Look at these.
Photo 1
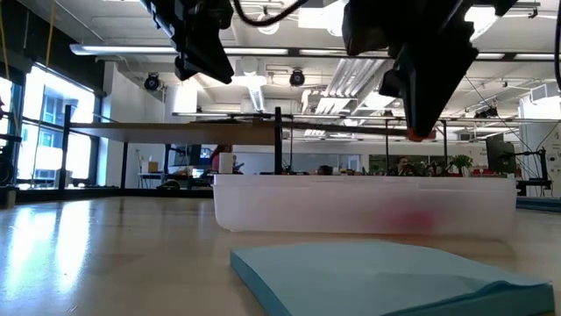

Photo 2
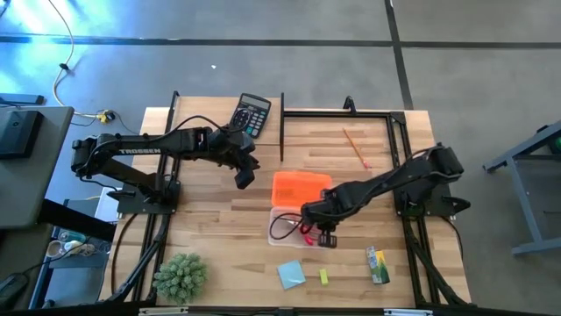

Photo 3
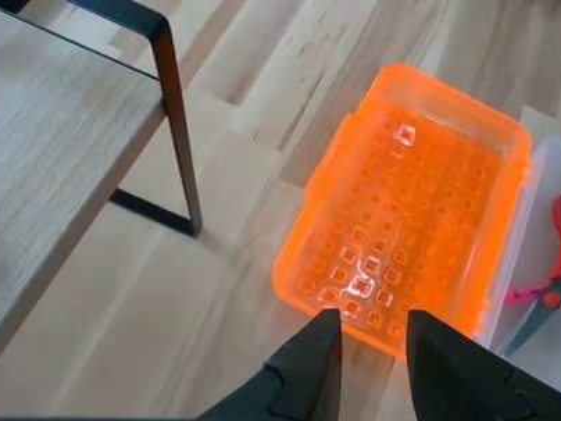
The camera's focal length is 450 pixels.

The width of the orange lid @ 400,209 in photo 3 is 0.146 m.
